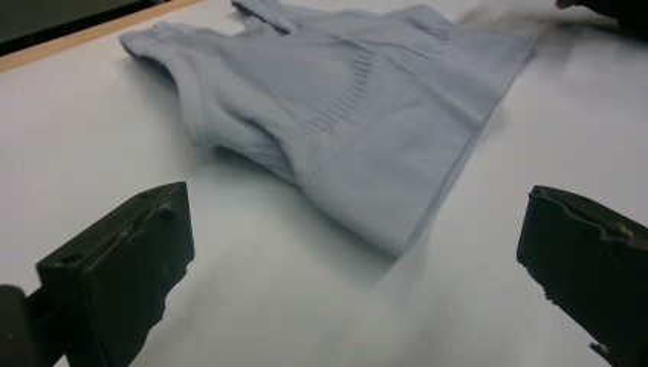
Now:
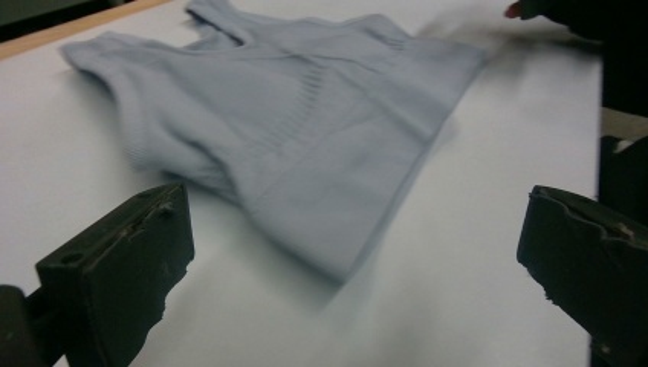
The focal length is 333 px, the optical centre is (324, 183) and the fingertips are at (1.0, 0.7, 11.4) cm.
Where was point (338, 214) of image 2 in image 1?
[390, 193]
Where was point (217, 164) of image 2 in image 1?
[273, 140]
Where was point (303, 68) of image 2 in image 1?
[352, 53]
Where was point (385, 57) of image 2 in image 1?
[432, 46]
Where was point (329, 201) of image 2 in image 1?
[381, 180]
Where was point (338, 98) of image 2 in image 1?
[388, 82]
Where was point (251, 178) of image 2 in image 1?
[305, 154]
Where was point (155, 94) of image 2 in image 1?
[210, 75]
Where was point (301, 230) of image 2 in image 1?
[356, 205]
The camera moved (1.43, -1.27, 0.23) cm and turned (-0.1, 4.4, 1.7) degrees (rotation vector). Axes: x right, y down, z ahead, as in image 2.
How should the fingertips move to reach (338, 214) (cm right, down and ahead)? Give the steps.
Match in image 1: (390, 193)
Lens distortion: small
With the camera's turn undone = (390, 193) rotated by (0.1, -4.4, -1.7) degrees = (364, 191)
Disparity in x = 364 - 338 = 26 px
Pixels from centre = 364 - 324 = 40 px
Depth = (focal length · move right - pixels from centre · move ahead) / disparity = (333 · 1.43 - 40 · 0.23) / 26 = (476.19 - 9.2) / 26 = 466.99 / 26 = 18.0 cm
Right of the camera = (x - centre x) · depth / focal length = (338 - 324) · 18.0 / 333 = 0.8 cm
Down from the camera = (y - centre y) · depth / focal length = (214 - 183) · 18.0 / 333 = 1.7 cm
From the fingertips = (right, down, depth) - fingertips = (0.8, 1.7, 18.0) - (1.0, 0.7, 11.4) = (-0.2, 1.0, 6.6) cm
If I closed now, would that point be between the fingertips? no
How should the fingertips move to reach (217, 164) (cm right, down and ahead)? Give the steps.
Match in image 1: (273, 140)
Lens distortion: small
With the camera's turn undone = (273, 140) rotated by (0.1, -4.4, -1.7) degrees = (245, 141)
Disparity in x = 245 - 217 = 28 px
Pixels from centre = 245 - 324 = -79 px
Depth = (focal length · move right - pixels from centre · move ahead) / disparity = (333 · 1.43 - (-79) · 0.23) / 28 = (476.19 - (-18.17)) / 28 = 494.36 / 28 = 17.7 cm
Right of the camera = (x - centre x) · depth / focal length = (217 - 324) · 17.7 / 333 = -5.7 cm
Down from the camera = (y - centre y) · depth / focal length = (164 - 183) · 17.7 / 333 = -1.0 cm
From the fingertips = (right, down, depth) - fingertips = (-5.7, -1.0, 17.7) - (1.0, 0.7, 11.4) = (-6.7, -1.7, 6.3) cm
If I closed now, would that point be between the fingertips? no
